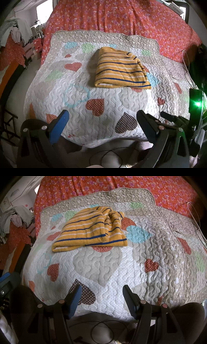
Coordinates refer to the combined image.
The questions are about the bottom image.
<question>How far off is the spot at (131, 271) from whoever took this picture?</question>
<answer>Close to 215 mm.</answer>
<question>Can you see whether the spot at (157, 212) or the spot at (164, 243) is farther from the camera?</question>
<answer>My answer is the spot at (157, 212).</answer>
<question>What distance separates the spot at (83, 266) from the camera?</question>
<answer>That's 225 mm.</answer>
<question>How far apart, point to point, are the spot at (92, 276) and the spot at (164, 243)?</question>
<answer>Just about 266 mm.</answer>
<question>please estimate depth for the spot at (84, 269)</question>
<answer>The camera is 223 mm from the spot at (84, 269).</answer>
